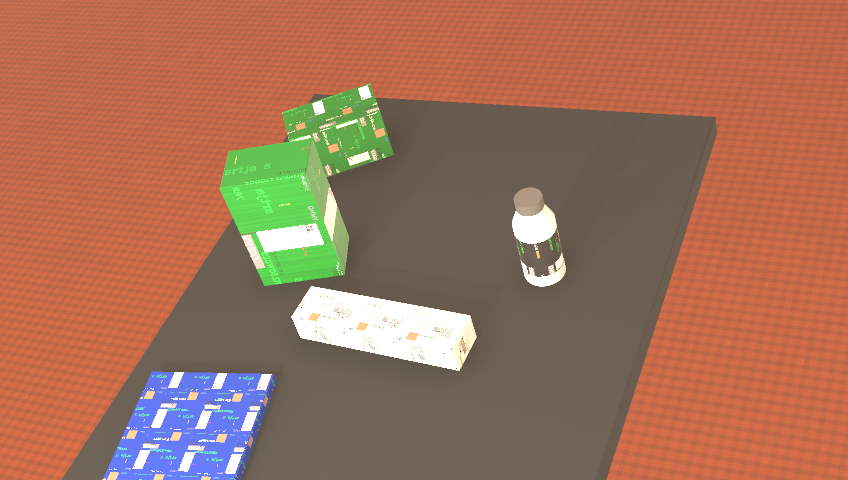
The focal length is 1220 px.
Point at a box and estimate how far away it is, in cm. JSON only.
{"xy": [342, 129], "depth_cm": 149.1}
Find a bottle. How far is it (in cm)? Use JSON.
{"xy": [537, 239], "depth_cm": 126.4}
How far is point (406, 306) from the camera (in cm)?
128.7
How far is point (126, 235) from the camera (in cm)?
262.9
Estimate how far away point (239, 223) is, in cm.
134.5
